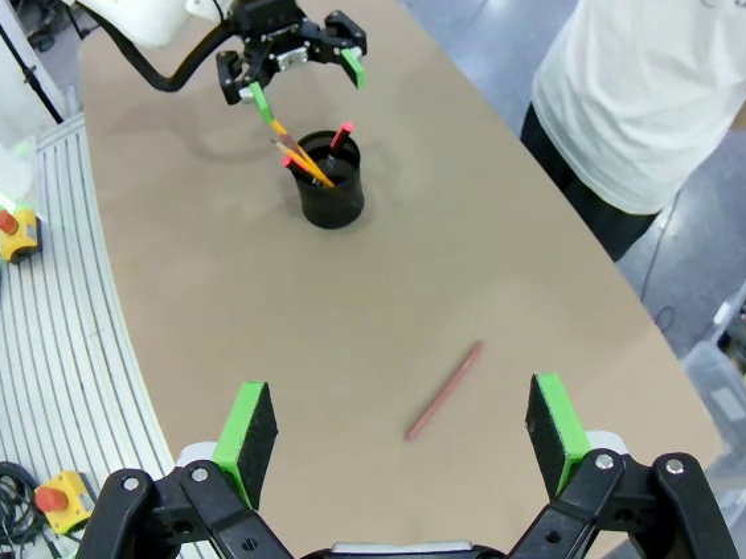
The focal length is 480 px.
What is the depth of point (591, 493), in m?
0.082
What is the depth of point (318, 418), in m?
0.511
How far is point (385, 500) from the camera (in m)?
0.473
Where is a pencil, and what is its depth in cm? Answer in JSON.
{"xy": [474, 353], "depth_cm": 53.9}
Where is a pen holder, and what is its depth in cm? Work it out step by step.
Pixel: (330, 208)
Edges: (322, 131), (329, 227)
Span in pixels = √((329 − 322)² + (227 − 131)²) = 96 px
True span ≈ 12.0 cm
Distance = focal length × true span ÷ span in pixels = 480 × 12.0 ÷ 96 = 60.0 cm
